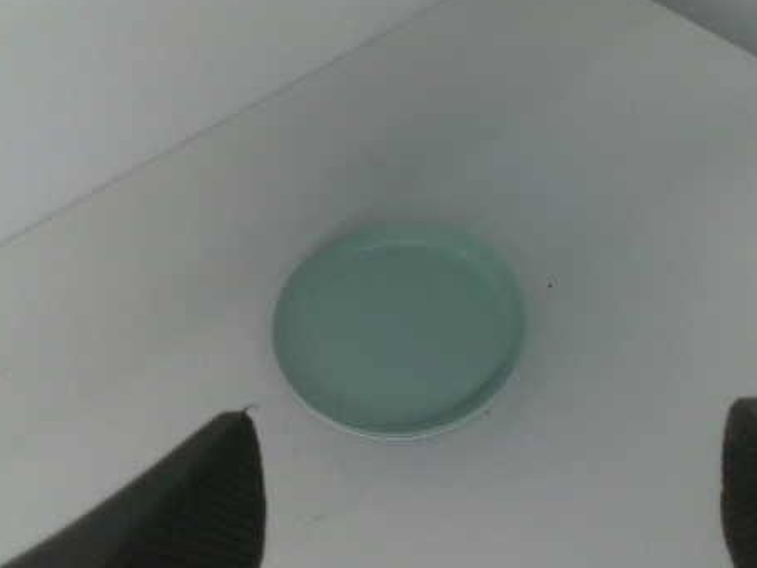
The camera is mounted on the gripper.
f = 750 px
the mint green bowl at (x=401, y=314) span across (cm): 19
measured depth of the mint green bowl at (x=401, y=314) (cm): 58
